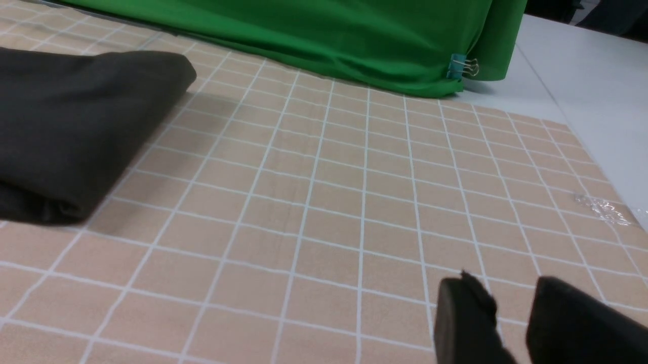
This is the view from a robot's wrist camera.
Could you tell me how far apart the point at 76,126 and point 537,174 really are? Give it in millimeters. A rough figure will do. 455 mm
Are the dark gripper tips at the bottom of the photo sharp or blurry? Blurry
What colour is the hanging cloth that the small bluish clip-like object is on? Green
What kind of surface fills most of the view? It is a flat surface of tan tiles with pale lines between them.
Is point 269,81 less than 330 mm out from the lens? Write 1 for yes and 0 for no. 0
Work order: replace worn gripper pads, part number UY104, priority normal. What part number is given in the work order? UY104
